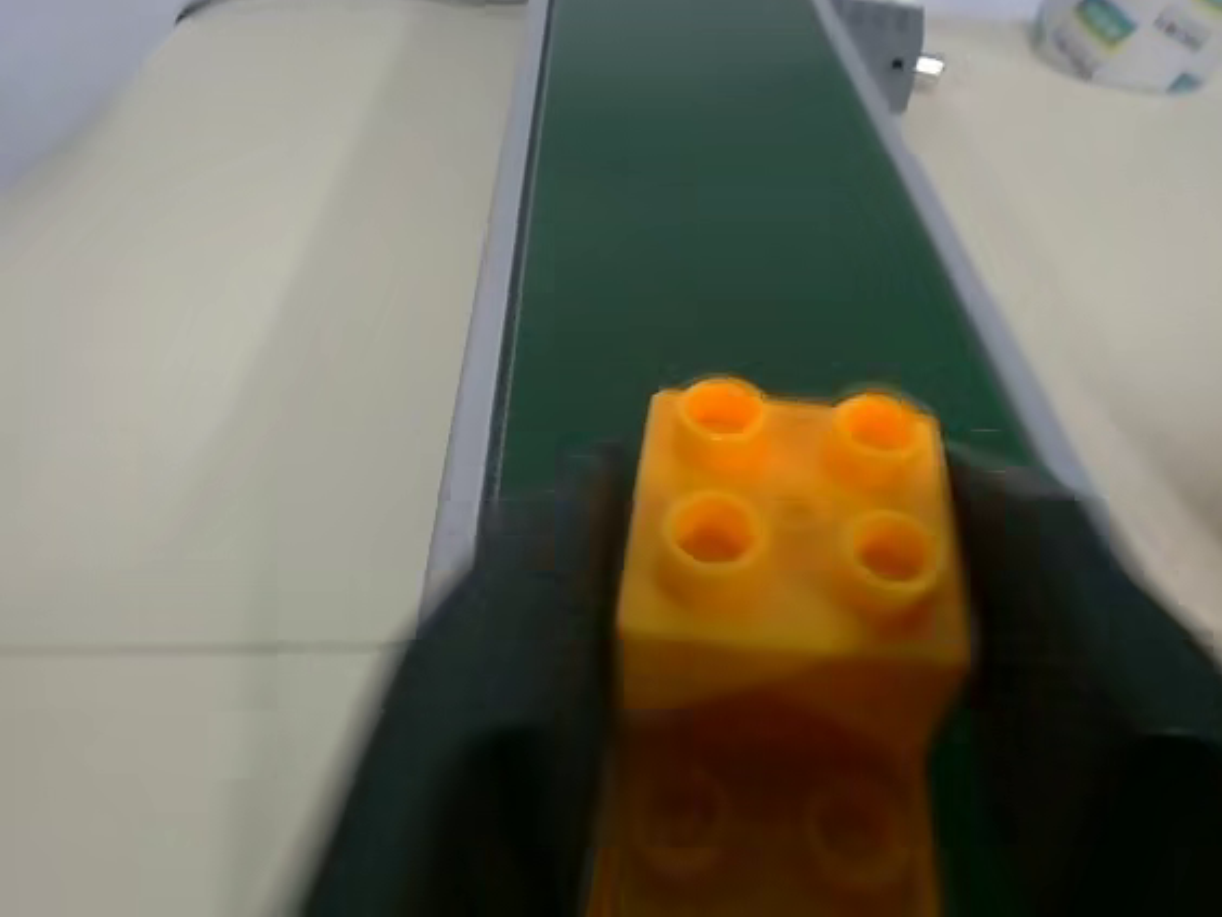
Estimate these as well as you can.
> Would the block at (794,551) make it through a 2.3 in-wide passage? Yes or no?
Yes.
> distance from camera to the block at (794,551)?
Roughly 0.082 m.
